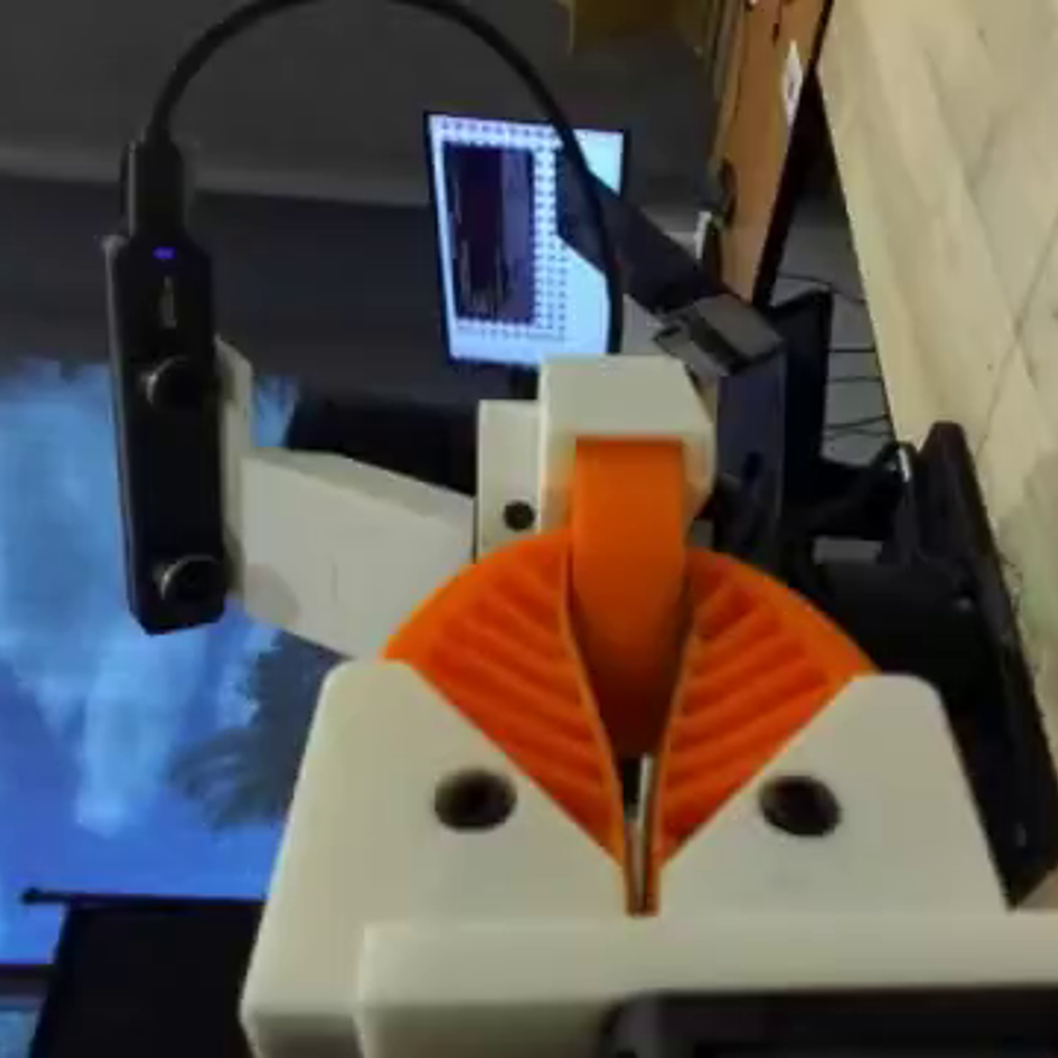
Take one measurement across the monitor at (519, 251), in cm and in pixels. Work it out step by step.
Actual span ≈ 45.9 cm
Endpoints: (507, 123), (530, 366)
Span in the image = √((530 - 507)² + (366 - 123)²) = 244 px
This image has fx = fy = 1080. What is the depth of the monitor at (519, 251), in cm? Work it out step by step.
Distance from the camera = focal length · actual span / span in the image = 1080 · 45.9 / 244 = 203.2 cm
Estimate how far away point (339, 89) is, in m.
2.350
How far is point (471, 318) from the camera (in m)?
2.090
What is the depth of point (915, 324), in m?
0.538
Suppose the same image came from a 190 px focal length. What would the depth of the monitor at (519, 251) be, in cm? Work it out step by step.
Distance from the camera = focal length · actual span / span in the image = 190 · 45.9 / 244 = 35.7 cm
